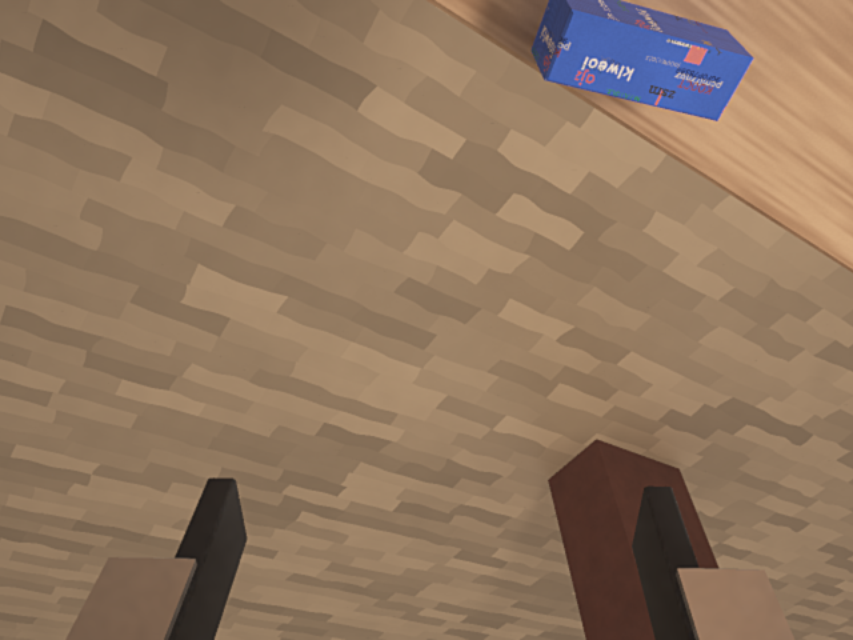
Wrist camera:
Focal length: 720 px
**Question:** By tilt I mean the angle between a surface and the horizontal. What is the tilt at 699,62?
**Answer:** Roughly 0°.

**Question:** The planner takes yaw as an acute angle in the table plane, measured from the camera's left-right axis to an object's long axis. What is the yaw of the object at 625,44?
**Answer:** Roughly 15°.

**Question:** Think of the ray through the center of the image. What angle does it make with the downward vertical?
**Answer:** Roughly 44°.

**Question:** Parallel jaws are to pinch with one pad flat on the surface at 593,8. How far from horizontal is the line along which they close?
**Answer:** Roughly 0°.

